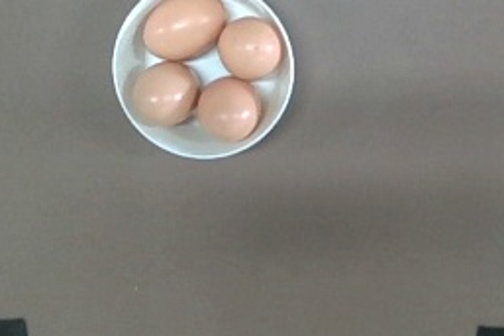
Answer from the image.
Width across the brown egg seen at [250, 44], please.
4.2 centimeters
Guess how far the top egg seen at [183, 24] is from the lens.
50.2 centimeters
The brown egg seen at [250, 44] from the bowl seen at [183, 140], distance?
8.2 centimeters
